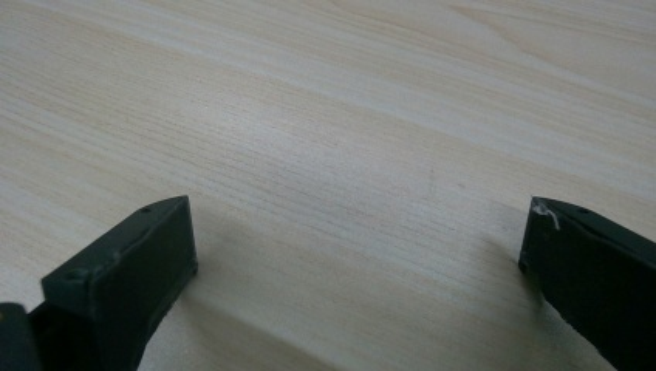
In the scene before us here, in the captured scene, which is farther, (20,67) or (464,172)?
(20,67)

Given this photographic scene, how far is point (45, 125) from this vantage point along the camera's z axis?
12.1 centimetres

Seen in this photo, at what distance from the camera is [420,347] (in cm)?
9.0

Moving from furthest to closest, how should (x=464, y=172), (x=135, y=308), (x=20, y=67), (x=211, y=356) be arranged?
(x=20, y=67) → (x=464, y=172) → (x=211, y=356) → (x=135, y=308)

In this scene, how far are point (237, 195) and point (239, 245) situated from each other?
1.7cm

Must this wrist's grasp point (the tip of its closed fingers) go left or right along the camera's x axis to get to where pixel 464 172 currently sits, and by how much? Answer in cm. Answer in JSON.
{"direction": "right", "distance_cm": 3.7}

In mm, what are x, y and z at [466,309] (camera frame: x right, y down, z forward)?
(39, 35, 94)

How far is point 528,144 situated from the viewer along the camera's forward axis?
0.385 ft

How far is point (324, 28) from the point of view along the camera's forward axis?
0.144 metres

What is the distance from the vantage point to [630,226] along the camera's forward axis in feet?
0.345

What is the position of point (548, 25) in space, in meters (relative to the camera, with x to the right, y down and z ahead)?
(0.096, -0.069, 0.144)

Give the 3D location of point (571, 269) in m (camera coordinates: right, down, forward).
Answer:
(0.052, 0.018, 0.071)

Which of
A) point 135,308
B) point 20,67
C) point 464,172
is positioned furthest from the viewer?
point 20,67

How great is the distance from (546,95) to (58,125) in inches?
7.16

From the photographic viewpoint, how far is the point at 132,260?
0.061 meters

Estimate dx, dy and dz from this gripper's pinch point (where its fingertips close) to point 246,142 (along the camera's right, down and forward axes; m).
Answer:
(-0.037, -0.021, 0.005)

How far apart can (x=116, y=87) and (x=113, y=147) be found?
1.11 inches

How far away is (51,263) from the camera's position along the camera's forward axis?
10.0 cm

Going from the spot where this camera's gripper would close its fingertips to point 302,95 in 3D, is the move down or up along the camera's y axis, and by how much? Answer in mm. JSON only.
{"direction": "up", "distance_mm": 41}

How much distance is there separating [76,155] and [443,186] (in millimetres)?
126

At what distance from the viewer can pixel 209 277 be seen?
98 mm

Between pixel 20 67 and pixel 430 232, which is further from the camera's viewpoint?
pixel 20 67

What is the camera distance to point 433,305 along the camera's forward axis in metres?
0.094

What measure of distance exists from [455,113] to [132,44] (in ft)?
0.439

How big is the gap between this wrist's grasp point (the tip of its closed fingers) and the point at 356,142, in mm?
22

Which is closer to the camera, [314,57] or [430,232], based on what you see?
[430,232]

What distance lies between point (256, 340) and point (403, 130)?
82mm
